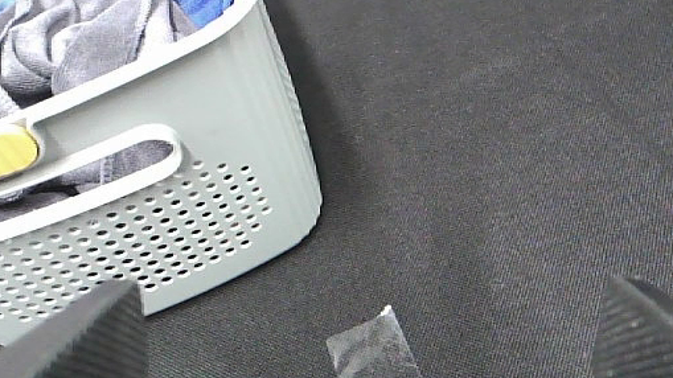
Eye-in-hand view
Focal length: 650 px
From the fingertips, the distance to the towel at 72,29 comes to 0.40 m.
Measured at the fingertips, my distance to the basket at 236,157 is 0.25 m.
